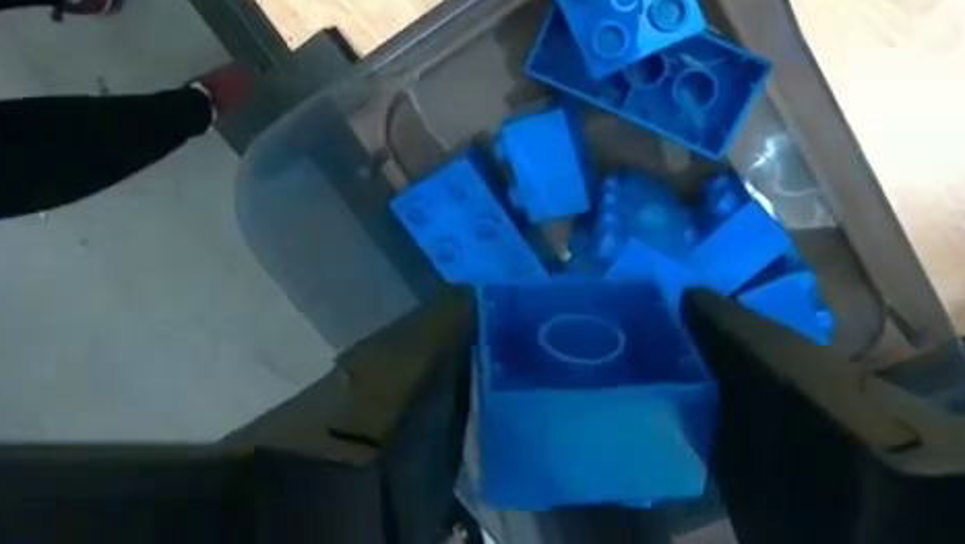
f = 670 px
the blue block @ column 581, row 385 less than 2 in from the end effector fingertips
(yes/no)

Yes

